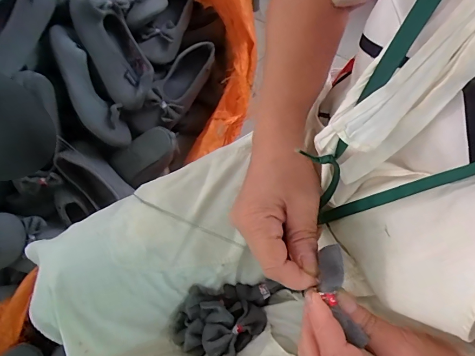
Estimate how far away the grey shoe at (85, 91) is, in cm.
62.5
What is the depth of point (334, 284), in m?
0.238
